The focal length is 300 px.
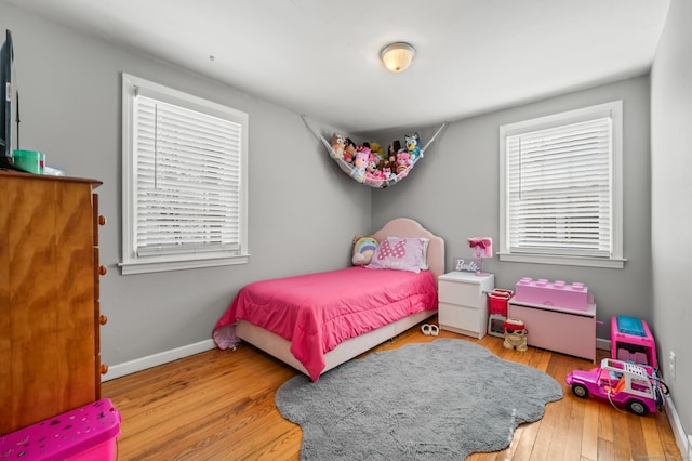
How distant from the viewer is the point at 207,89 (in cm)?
260

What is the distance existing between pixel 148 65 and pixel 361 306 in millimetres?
2499

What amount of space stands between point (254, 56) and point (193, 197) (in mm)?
1224

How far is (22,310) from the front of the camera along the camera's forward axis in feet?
3.16

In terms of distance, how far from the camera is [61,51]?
1.93 meters

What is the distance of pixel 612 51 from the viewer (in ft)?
7.05

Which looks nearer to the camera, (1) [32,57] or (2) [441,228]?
(1) [32,57]

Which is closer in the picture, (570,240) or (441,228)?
(570,240)

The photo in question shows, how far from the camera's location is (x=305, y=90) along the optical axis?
9.20ft

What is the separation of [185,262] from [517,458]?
2.52 m

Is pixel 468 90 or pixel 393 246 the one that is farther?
pixel 393 246

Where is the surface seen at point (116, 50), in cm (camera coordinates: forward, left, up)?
(214, 165, 129)

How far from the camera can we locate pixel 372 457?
1.41 m

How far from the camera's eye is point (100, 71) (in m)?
2.07

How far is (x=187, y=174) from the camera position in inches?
97.6

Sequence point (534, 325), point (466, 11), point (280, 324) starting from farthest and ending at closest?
point (534, 325), point (280, 324), point (466, 11)

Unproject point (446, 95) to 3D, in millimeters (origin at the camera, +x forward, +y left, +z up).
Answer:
(2893, -971, 1306)

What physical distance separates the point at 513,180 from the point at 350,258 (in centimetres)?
213

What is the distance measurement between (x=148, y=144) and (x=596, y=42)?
3.30 m

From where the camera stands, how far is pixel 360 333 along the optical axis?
236cm

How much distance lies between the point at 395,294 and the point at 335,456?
1.53 metres

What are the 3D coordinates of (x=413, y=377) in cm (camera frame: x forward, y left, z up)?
(216, -49, -106)

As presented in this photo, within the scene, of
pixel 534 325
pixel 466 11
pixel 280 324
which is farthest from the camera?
pixel 534 325
